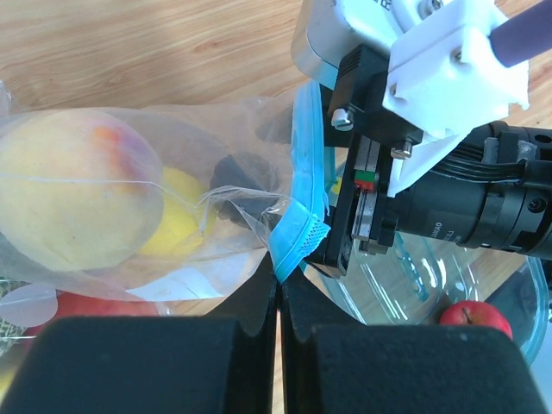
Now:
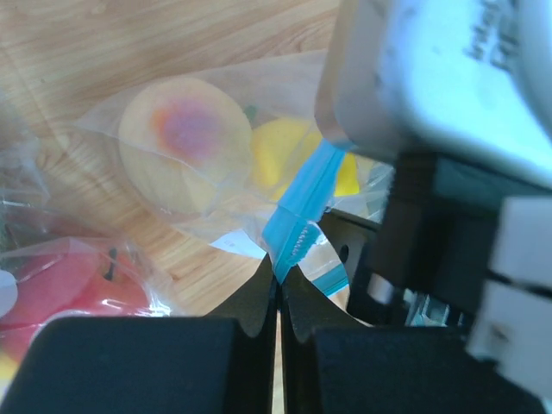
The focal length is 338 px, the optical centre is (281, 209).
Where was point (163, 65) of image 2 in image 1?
[166, 121]
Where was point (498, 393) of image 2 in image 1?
on the gripper
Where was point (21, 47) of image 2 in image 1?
[53, 109]
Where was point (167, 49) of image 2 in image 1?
[170, 108]
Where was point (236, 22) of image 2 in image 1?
[226, 87]
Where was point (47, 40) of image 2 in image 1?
[73, 103]
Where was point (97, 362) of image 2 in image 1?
on the gripper
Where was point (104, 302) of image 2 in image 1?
hidden
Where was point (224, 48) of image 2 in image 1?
[216, 107]
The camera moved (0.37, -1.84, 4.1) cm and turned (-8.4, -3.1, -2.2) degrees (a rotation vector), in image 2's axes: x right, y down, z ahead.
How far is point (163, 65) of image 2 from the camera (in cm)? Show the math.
Match in image 1: (166, 121)
Lens distortion: small
Corrected for the turn = (166, 121) rotated by (8.4, 3.1, 2.2) degrees = (185, 63)
Shift in x = 185 - 163 = 22 px
Pixels from centre = 185 - 281 = -96 px
Depth = (focal length * move right - pixels from centre * move ahead) / shift = (338 * 0.37 - (-96) * 4.1) / 22 = (125.06 - (-393.6)) / 22 = 518.66 / 22 = 23.6 cm
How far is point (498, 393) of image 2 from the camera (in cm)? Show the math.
Match in image 1: it moves with the camera, so can't triangulate
Depth ~ 2.9 cm
